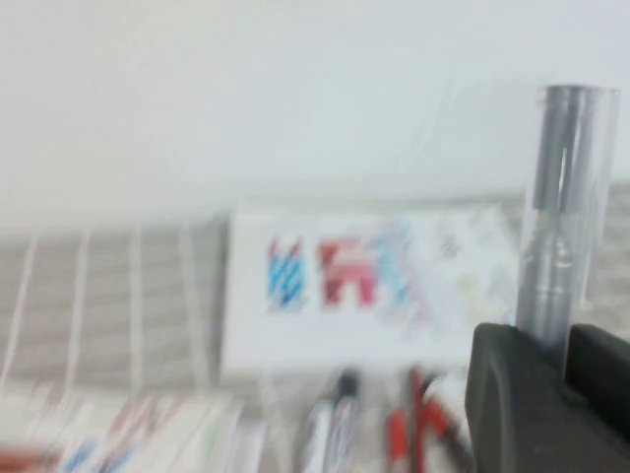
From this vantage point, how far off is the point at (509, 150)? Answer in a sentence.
Along the camera's viewing axis, the point at (509, 150) is 0.696 meters out.
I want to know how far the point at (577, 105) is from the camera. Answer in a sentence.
In this image, the depth of the point at (577, 105) is roughly 0.108 meters.
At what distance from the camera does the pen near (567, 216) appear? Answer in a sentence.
The estimated depth of the pen near (567, 216) from the camera is 0.112 meters.
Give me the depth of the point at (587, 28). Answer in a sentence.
In camera coordinates, the point at (587, 28) has a depth of 0.623 meters.
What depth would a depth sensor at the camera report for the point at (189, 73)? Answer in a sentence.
From the lens, the point at (189, 73) is about 0.566 meters away.
